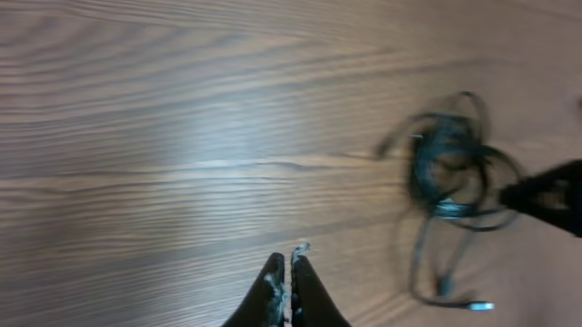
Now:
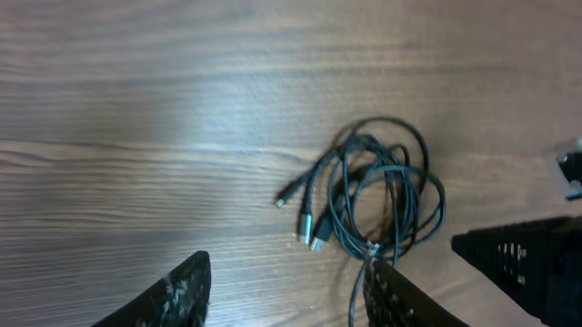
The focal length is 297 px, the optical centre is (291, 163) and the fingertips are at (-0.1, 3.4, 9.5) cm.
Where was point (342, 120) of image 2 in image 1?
[335, 125]
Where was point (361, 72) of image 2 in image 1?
[345, 79]
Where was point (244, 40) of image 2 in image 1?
[232, 62]
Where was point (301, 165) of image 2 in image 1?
[303, 172]
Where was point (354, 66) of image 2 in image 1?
[338, 75]
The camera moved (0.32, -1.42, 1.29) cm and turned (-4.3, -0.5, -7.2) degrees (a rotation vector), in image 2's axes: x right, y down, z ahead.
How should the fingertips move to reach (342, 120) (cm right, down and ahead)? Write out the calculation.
Same point in image 1: (335, 125)
Lens distortion: small
Corrected for the turn = (335, 125) rotated by (4.3, 0.5, 7.2) degrees = (344, 108)
Parallax in y = 108 - 120 = -12 px
Pixels from centre = 108 - 163 = -55 px
Depth = (focal length * move down - pixels from centre * move ahead) / parallax = (297 * (-1.42) - (-55) * 1.29) / (-12) = (-421.74 - (-70.95)) / (-12) = -350.79 / (-12) = 29.2 cm
Right of the camera = (x - centre x) * depth / focal length = (342 - 291) * 29.2 / 297 = 5.0 cm
Down from the camera = (y - centre y) * depth / focal length = (120 - 163) * 29.2 / 297 = -4.2 cm
Offset = (right, down, depth) - fingertips = (5.0, -4.2, 29.2) - (-0.1, 3.4, 9.5) = (5.1, -7.6, 19.7) cm
Would closing now pinch that exact spot? no
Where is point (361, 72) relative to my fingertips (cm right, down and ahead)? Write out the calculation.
Same point in image 1: (345, 79)
Lens distortion: small
Corrected for the turn = (345, 79) rotated by (4.3, 0.5, 7.2) degrees = (361, 62)
Parallax in y = 62 - 72 = -10 px
Pixels from centre = 62 - 163 = -101 px
Depth = (focal length * move down - pixels from centre * move ahead) / parallax = (297 * (-1.42) - (-101) * 1.29) / (-10) = (-421.74 - (-130.29)) / (-10) = -291.45 / (-10) = 29.1 cm
Right of the camera ~ 6.9 cm
Down from the camera ~ -9.1 cm
Offset = (right, down, depth) - fingertips = (6.9, -9.1, 29.1) - (-0.1, 3.4, 9.5) = (7.0, -12.5, 19.6) cm
Would closing now pinch that exact spot? no
